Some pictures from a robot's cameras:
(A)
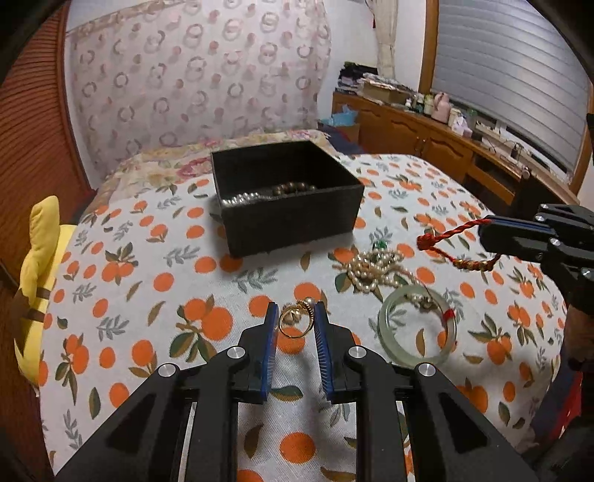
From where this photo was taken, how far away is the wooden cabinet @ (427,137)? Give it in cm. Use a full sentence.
Seen from the camera, the wooden cabinet @ (427,137) lies at a depth of 119.5 centimeters.
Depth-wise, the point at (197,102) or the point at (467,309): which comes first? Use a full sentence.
Measured from the camera, the closer of the point at (197,102) and the point at (467,309) is the point at (467,309).
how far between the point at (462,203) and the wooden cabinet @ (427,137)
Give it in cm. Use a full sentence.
From the point at (462,203) to the wooden cabinet @ (427,137) it is 125.5 centimeters.
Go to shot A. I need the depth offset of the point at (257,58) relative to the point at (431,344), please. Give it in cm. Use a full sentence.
The front-to-back separation from the point at (431,344) back to the point at (257,58) is 124.6 centimeters.
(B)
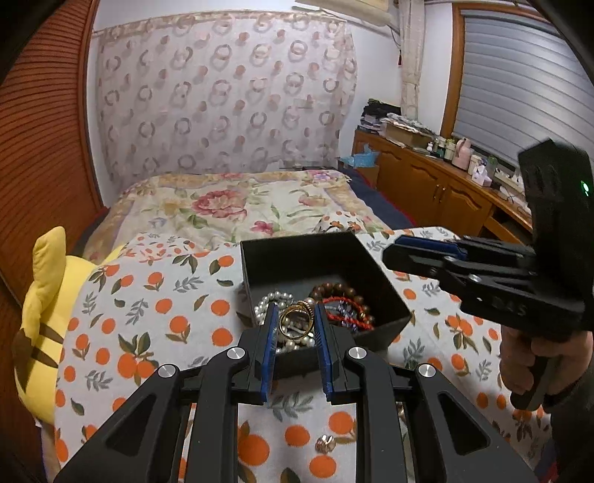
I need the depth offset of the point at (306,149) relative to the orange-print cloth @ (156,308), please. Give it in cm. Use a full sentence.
The depth of the point at (306,149) exceeds that of the orange-print cloth @ (156,308) by 177.0 centimeters.
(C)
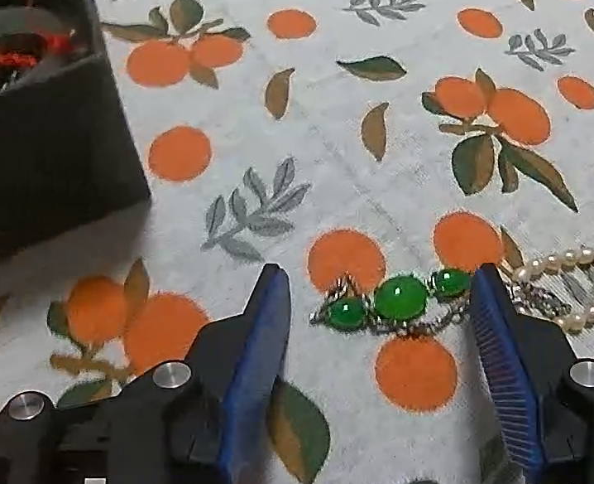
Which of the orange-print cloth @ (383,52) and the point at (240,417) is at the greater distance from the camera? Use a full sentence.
Between the orange-print cloth @ (383,52) and the point at (240,417), the greater distance from the camera belongs to the orange-print cloth @ (383,52).
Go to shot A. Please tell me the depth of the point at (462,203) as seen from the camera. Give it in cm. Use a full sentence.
The estimated depth of the point at (462,203) from the camera is 31.4 centimeters.
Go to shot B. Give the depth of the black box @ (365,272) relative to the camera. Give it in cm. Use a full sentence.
The range from the camera to the black box @ (365,272) is 23.7 centimeters.
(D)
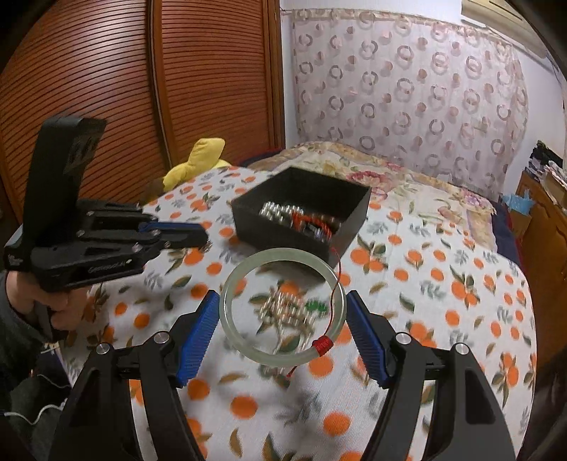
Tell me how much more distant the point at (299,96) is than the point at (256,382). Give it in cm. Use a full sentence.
The depth offset of the point at (299,96) relative to the point at (256,382) is 175.6 centimeters.
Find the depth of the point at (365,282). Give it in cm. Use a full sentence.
In camera coordinates, the point at (365,282) has a depth of 22.0 centimeters.
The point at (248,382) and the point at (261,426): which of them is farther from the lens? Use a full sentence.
Comparing the point at (261,426) and the point at (248,382), the more distant object is the point at (248,382).
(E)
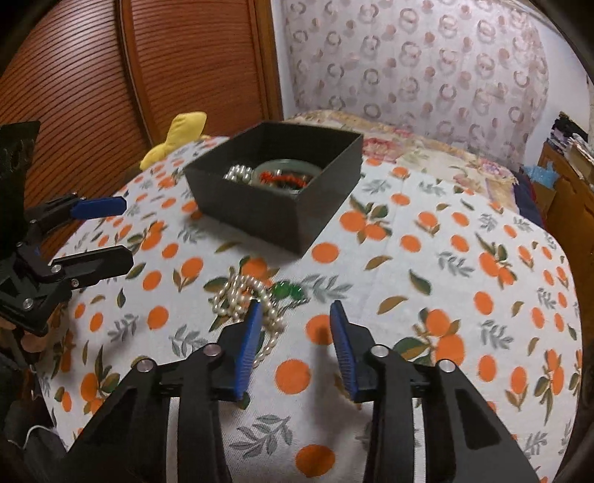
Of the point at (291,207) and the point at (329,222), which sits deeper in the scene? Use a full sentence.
Between the point at (291,207) and the point at (329,222), the greater distance from the camera belongs to the point at (329,222).
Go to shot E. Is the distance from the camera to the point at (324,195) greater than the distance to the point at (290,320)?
Yes
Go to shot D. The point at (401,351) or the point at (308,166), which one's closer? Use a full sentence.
The point at (308,166) and the point at (401,351) differ in depth, and the closer of them is the point at (401,351).
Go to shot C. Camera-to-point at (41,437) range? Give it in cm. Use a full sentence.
The point at (41,437) is at a depth of 7.1 centimeters.
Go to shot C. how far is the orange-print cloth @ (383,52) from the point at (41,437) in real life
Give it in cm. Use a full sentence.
The point at (41,437) and the orange-print cloth @ (383,52) are 17.0 centimeters apart.
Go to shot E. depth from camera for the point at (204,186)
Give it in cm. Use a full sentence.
The point at (204,186) has a depth from the camera of 18.3 centimeters.
